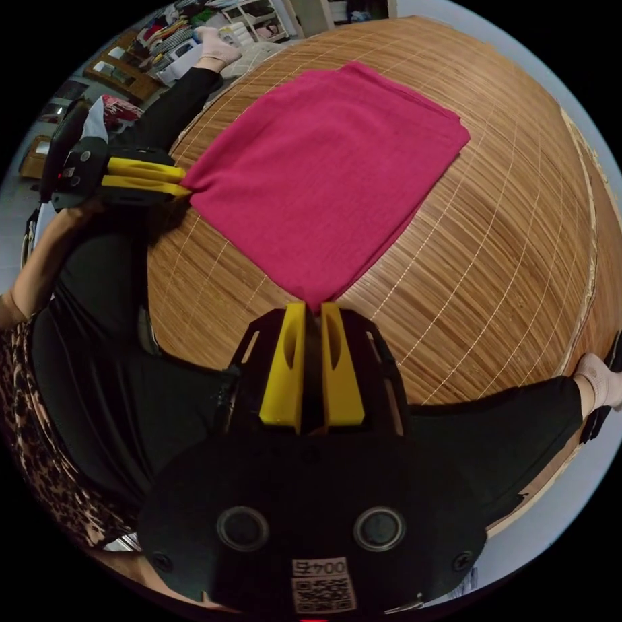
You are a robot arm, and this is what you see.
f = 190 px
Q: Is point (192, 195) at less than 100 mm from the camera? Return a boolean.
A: False
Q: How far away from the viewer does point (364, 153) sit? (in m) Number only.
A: 0.182
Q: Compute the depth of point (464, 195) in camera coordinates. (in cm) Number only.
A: 17.6
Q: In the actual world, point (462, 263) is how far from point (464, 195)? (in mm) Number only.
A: 100
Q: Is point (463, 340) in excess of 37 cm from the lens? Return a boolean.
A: False
